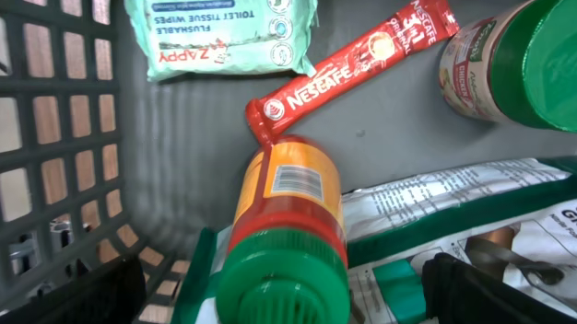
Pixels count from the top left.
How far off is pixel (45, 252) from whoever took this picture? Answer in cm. The distance from the camera to pixel (45, 252) is 16.4 centimeters.
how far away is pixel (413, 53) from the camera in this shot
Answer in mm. The estimated depth of pixel (413, 53) from the camera is 203 millimeters.
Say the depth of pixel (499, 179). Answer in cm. Relative to the camera, pixel (499, 179) sits at a depth of 18.7 centimeters.
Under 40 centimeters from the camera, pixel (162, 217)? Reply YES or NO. YES
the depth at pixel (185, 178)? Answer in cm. In camera coordinates, pixel (185, 178) has a depth of 23.5 centimeters.
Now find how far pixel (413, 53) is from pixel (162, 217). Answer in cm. Pixel (162, 217) and pixel (413, 53) are 22.7 centimeters apart.
